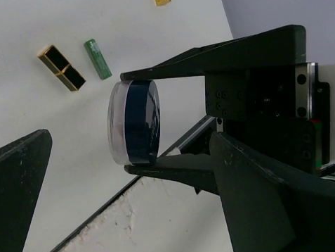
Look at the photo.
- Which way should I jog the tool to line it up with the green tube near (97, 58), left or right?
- left
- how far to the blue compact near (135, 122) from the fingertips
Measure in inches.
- 1.4 inches
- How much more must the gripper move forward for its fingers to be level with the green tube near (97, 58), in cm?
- 25.8 centimetres
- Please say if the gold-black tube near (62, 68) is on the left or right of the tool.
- left
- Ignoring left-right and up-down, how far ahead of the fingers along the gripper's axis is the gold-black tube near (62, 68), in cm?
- 21.1 centimetres
